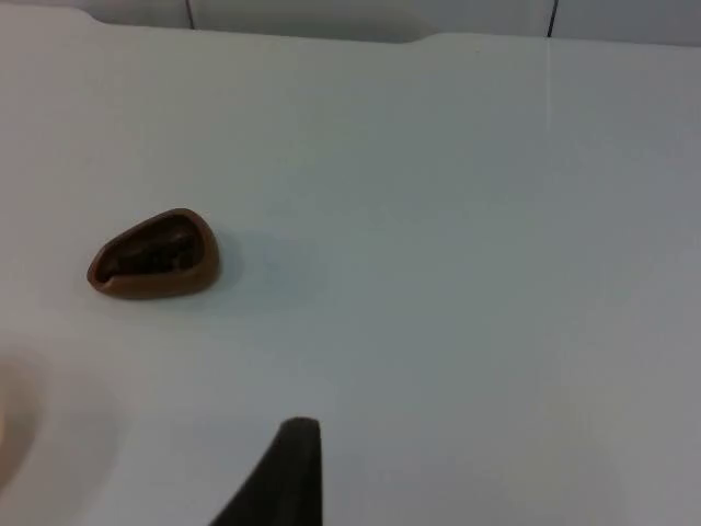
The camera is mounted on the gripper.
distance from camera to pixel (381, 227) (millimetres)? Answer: ~539 millimetres
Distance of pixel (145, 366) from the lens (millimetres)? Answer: ~460 millimetres
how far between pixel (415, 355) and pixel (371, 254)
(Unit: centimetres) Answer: ~9.9 centimetres
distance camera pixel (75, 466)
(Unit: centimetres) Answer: ~41.5 centimetres
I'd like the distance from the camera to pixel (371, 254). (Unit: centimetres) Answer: ~52.0 centimetres
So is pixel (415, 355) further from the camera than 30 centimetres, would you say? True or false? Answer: True
